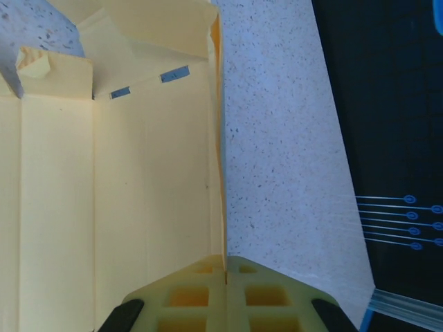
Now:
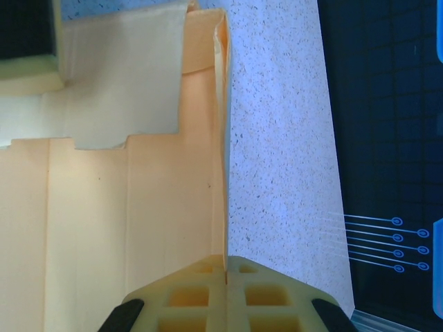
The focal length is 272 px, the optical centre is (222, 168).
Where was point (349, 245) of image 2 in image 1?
[364, 225]
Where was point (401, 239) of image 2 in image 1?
[415, 217]
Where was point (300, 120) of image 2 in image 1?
[299, 108]
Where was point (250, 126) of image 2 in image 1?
[246, 120]
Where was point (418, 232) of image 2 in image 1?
[432, 209]
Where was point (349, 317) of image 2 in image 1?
[369, 297]
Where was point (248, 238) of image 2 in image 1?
[252, 226]
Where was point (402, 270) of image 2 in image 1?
[419, 247]
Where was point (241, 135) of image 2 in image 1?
[236, 130]
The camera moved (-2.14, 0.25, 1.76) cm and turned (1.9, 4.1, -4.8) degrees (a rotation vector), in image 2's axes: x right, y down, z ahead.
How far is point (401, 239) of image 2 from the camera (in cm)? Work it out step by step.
Match in image 1: (415, 217)
Lens distortion: small
Without the rotation = (415, 217) rotated by (-1.9, -4.1, 4.8) degrees = (384, 239)
Shift in x = 384 - 401 = -17 px
Pixels from centre = 384 - 222 = 162 px
Depth = (focal length × move right - pixels from centre × move ahead) / shift = (272 × (-2.14) - 162 × 1.76) / (-17) = (-582.08 - 285.12) / (-17) = -867.2 / (-17) = 51.0 cm
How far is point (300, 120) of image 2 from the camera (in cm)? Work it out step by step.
Match in image 1: (299, 108)
Lens distortion: small
Without the rotation = (299, 108) rotated by (-1.9, -4.1, 4.8) degrees = (282, 124)
Shift in x = 282 - 300 = -18 px
Pixels from centre = 282 - 222 = 60 px
Depth = (focal length × move right - pixels from centre × move ahead) / shift = (272 × (-2.14) - 60 × 1.76) / (-18) = (-582.08 - 105.6) / (-18) = -687.68 / (-18) = 38.2 cm
